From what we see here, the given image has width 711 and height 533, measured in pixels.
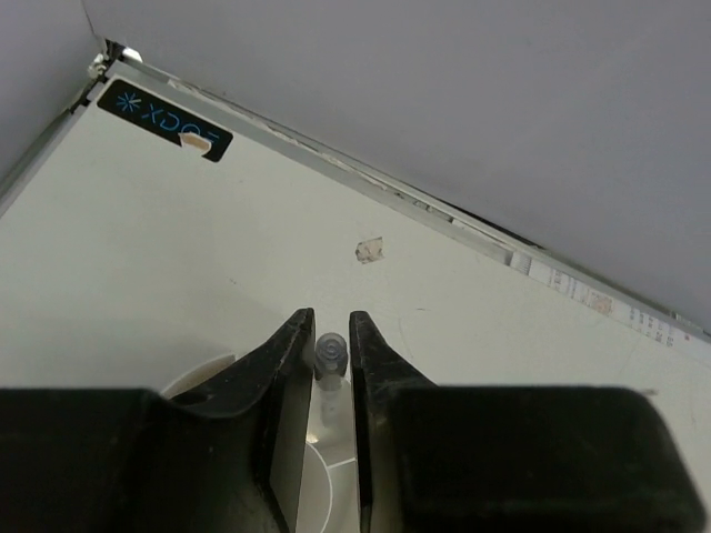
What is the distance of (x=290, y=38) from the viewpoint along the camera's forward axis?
33.4 centimetres

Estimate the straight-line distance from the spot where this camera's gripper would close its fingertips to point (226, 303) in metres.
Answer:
0.215

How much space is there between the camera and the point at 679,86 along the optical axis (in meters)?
0.271

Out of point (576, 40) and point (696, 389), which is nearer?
point (576, 40)

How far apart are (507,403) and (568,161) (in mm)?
379

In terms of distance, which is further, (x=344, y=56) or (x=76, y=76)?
(x=76, y=76)

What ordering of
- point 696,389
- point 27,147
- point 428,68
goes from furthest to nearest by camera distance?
point 696,389, point 27,147, point 428,68

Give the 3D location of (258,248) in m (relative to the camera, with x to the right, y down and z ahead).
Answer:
(-0.075, -0.019, 0.367)

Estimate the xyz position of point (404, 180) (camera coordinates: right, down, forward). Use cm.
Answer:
(6.0, -9.3, 45.1)

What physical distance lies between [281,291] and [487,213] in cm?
23.6

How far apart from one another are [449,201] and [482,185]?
0.154ft

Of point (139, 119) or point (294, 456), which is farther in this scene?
point (139, 119)

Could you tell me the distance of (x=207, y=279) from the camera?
0.347 metres

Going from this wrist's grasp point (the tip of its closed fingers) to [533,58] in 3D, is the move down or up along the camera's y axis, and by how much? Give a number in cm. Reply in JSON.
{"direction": "up", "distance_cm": 15.8}

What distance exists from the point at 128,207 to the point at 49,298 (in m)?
0.088

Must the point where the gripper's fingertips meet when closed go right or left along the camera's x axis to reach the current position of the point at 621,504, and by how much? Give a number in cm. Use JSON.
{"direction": "right", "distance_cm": 2.4}

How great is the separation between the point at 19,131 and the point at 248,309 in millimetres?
240

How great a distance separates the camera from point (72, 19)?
35.9 cm

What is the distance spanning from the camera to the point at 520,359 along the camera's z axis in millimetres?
407

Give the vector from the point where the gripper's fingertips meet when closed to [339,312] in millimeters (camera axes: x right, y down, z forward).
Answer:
(-1, 19, 220)

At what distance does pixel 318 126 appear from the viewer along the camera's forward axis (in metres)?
0.416

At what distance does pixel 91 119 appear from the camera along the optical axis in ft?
1.182

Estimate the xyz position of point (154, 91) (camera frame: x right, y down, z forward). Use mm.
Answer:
(-174, -162, 391)

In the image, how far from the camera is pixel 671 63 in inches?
10.30

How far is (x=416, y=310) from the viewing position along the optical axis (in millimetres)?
391

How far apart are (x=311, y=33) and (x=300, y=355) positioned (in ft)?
0.968

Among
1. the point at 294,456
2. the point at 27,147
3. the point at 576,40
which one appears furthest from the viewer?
the point at 27,147
